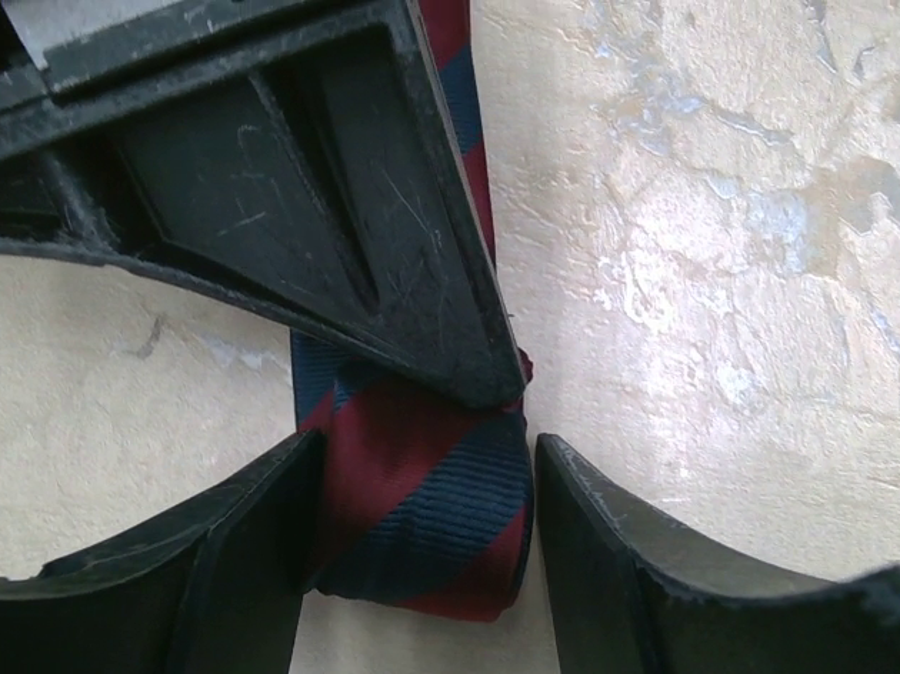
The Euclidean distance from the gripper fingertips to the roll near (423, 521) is 30 millimetres.
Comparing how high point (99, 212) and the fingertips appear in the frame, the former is higher.
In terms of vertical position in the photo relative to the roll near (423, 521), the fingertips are further up.
